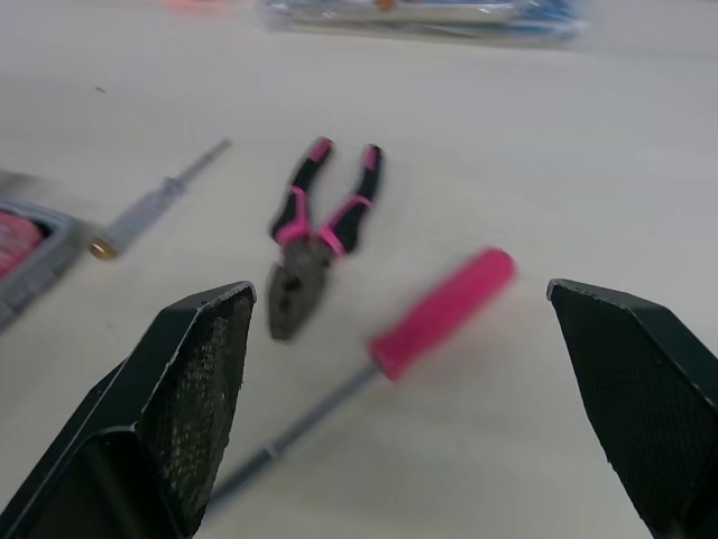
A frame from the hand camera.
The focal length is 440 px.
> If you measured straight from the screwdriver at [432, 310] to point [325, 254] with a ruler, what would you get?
6.9 cm
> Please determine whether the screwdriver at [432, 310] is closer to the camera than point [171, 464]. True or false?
False
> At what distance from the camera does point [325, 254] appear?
24.5 cm
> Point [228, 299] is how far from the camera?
8.6 cm
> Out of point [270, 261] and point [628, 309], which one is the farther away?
Point [270, 261]
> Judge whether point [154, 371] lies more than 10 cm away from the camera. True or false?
False
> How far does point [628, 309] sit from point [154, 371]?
7.6 cm
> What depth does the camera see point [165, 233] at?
27.2 cm
